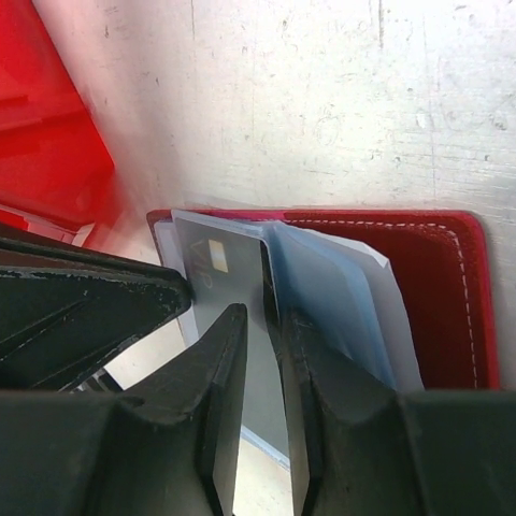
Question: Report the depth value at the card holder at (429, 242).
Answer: 9.8 centimetres

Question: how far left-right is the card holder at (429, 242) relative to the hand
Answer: right 3.6 centimetres

